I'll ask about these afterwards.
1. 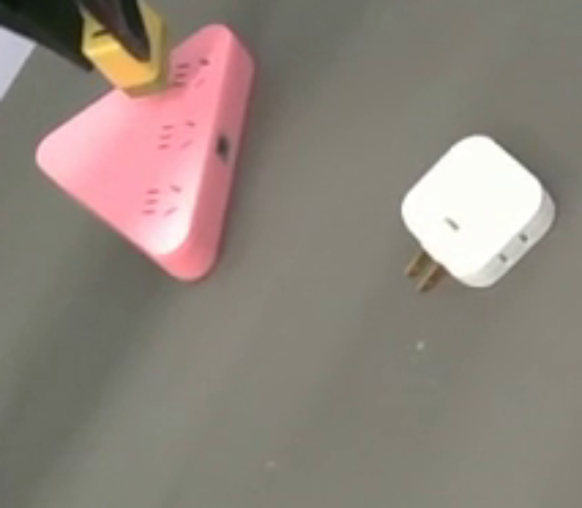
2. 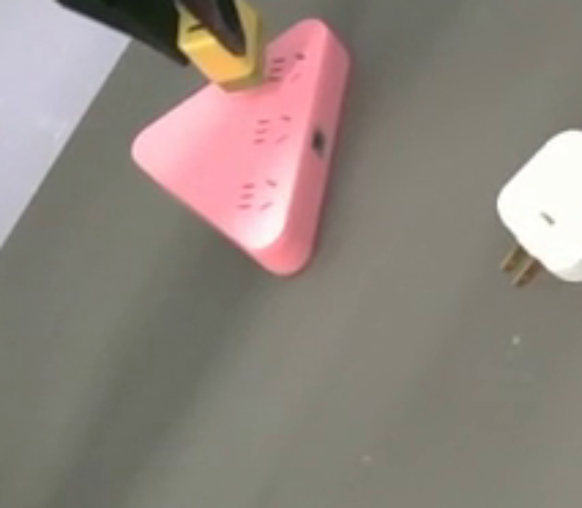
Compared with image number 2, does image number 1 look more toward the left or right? right
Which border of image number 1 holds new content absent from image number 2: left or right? right
